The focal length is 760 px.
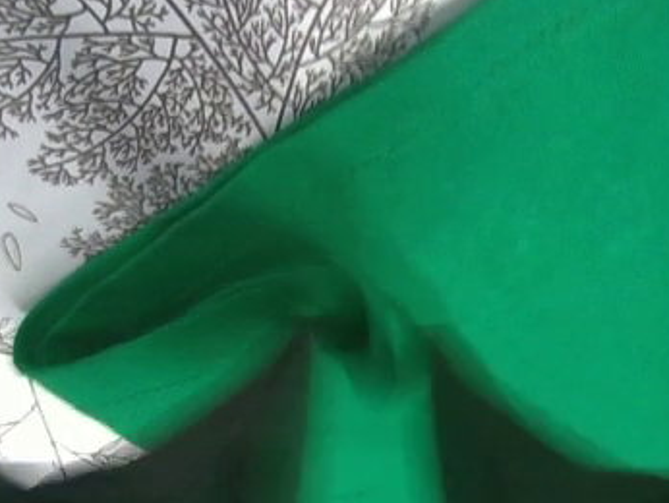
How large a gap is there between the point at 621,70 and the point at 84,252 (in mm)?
114

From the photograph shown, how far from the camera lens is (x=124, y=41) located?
12.8cm

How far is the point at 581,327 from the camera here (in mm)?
198

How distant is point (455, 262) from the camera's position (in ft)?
0.568

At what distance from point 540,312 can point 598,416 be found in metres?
0.057

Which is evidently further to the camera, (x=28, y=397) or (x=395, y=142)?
(x=28, y=397)

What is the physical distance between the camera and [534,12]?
0.138 meters

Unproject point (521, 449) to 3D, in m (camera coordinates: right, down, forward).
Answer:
(0.021, 0.022, 0.083)

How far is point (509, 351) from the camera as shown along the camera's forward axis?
0.199 metres

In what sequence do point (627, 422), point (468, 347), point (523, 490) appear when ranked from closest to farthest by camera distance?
point (523, 490) → point (468, 347) → point (627, 422)

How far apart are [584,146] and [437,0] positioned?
0.049 meters

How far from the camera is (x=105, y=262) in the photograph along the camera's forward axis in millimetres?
154

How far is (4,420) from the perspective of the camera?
0.177 m

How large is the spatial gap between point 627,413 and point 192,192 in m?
0.154

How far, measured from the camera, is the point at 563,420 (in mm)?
224

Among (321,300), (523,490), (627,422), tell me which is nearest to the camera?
(523,490)

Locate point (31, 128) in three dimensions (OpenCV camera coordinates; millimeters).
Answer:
(-53, -21, 135)

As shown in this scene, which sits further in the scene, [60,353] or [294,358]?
[60,353]

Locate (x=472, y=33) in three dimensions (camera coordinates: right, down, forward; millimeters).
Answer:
(25, -40, 138)

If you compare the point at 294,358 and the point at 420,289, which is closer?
the point at 294,358

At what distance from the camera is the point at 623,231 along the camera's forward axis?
179mm
